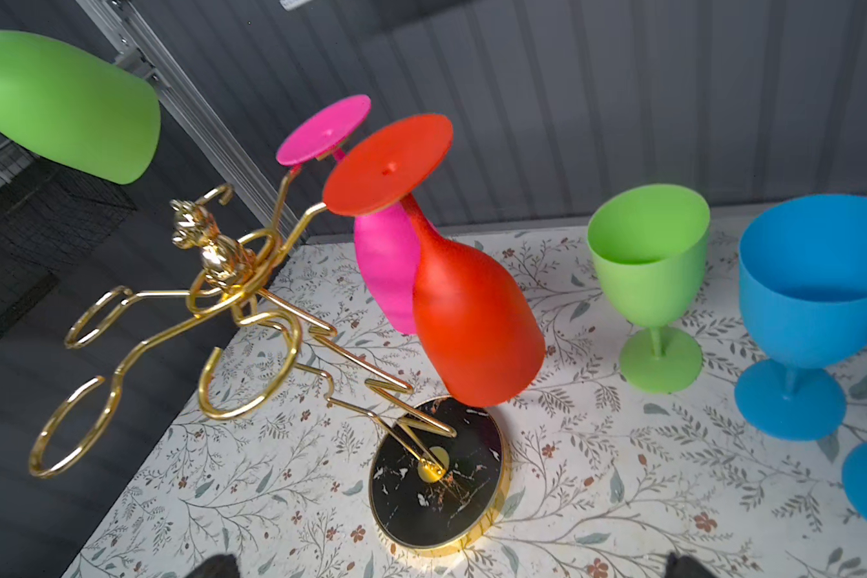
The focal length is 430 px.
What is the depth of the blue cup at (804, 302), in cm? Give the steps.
Real size ≈ 18.1 cm
Edges: (747, 420), (857, 197)
Size in pixels = √((857 - 747)² + (420 - 197)²) = 249 px
Depth = focal length × real size / size in pixels = 430 × 18.1 / 249 = 31.3 cm
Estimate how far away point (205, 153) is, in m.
0.798
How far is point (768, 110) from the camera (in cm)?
44.4
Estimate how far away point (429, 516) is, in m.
0.417
